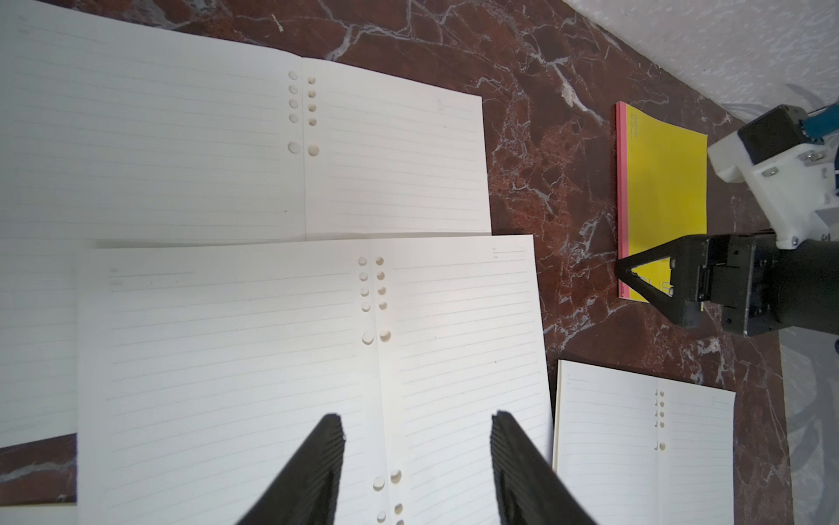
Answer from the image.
the notebook @ column 645, row 431 depth (from camera) - 30cm
required lateral move for the notebook @ column 645, row 431 - right
Camera frame vertical offset sign from the tool axis for the notebook @ column 645, row 431 - down
